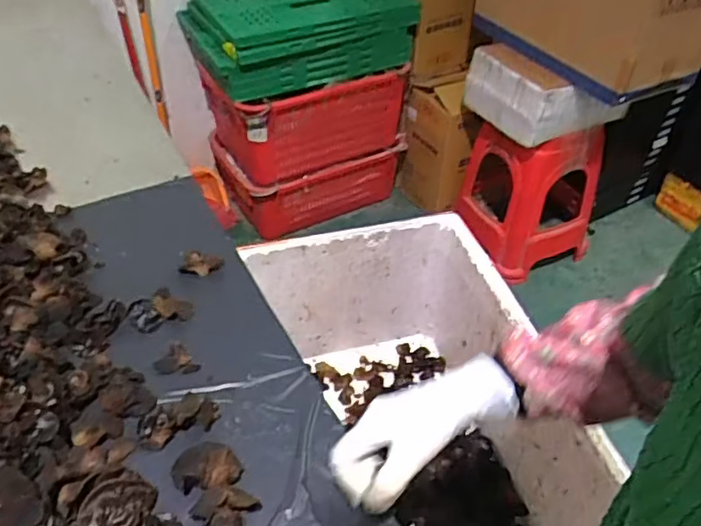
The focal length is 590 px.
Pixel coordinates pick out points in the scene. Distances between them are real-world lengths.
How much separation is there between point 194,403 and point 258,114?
1208 millimetres

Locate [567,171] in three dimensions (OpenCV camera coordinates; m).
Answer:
(0.608, -0.256, 1.663)

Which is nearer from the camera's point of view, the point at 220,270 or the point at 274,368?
the point at 274,368

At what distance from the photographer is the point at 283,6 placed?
1.693 meters

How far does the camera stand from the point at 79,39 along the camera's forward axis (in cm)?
130.0

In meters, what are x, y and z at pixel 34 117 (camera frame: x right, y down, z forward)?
(-0.560, -0.258, 1.051)

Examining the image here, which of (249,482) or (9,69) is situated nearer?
(249,482)

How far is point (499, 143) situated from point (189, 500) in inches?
55.80

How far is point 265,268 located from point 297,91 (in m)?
0.805

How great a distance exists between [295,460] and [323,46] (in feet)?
4.403

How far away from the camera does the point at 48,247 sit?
2.390 ft

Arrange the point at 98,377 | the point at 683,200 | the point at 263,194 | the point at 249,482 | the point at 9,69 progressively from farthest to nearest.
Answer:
1. the point at 683,200
2. the point at 263,194
3. the point at 9,69
4. the point at 98,377
5. the point at 249,482

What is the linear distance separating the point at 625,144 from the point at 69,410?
172.4cm

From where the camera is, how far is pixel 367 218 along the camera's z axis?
2.091m

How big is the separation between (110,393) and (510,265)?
1.415 metres

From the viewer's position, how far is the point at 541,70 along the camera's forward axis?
1488mm

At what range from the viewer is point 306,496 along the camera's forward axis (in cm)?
54.4

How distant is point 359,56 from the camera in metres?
1.697

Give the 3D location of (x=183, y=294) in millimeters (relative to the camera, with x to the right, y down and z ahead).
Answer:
(-202, 39, 720)

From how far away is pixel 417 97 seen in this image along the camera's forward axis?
6.086 feet

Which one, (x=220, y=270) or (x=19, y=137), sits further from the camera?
(x=19, y=137)

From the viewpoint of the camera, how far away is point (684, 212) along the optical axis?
203.0 centimetres

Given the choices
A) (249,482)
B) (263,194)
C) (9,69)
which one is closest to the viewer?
(249,482)
